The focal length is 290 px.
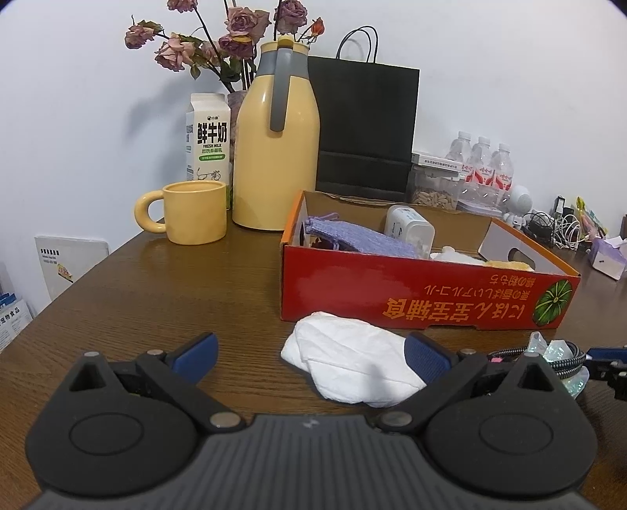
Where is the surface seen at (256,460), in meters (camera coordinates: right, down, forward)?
(-0.010, 0.038, 0.046)

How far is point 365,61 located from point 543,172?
1.962ft

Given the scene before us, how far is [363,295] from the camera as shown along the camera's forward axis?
9.14 inches

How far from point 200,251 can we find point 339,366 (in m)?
0.265

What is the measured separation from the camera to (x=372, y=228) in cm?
44.0

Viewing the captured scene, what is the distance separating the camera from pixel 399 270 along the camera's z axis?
22.0cm

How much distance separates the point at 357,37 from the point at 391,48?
0.272 ft

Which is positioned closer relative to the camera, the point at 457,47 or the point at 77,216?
the point at 457,47

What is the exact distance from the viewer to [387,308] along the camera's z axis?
0.779ft

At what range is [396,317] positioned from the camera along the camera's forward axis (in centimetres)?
24.2

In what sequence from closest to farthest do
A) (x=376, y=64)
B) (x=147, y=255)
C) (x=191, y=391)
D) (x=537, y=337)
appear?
(x=191, y=391) < (x=537, y=337) < (x=147, y=255) < (x=376, y=64)

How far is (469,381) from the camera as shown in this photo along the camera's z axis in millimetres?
73

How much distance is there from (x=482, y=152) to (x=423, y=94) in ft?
0.676

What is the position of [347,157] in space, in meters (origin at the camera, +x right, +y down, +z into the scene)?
(0.070, -0.205, 0.546)

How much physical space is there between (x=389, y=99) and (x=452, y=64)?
26.3 cm

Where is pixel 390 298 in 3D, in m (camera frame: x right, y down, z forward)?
(0.064, 0.029, 0.232)

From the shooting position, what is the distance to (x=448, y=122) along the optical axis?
60.4 cm

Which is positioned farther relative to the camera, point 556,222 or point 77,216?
point 77,216

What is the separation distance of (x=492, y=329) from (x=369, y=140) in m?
0.424

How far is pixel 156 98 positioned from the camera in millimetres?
588

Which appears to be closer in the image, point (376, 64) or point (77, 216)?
point (376, 64)

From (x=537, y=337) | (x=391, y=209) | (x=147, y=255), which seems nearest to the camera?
(x=537, y=337)

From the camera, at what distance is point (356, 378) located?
173 mm
